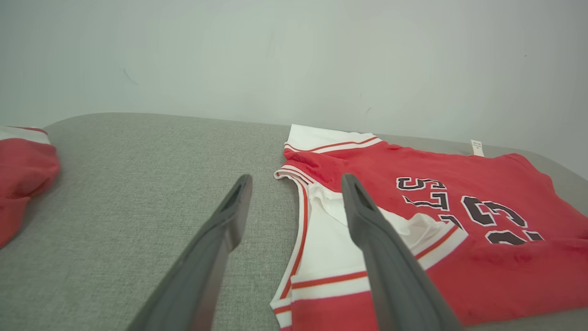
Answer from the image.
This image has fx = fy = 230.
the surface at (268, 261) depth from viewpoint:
16.9 centimetres
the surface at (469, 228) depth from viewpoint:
21.9 centimetres
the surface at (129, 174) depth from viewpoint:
22.9 centimetres
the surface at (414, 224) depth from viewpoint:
19.9 centimetres
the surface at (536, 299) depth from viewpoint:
16.3 centimetres
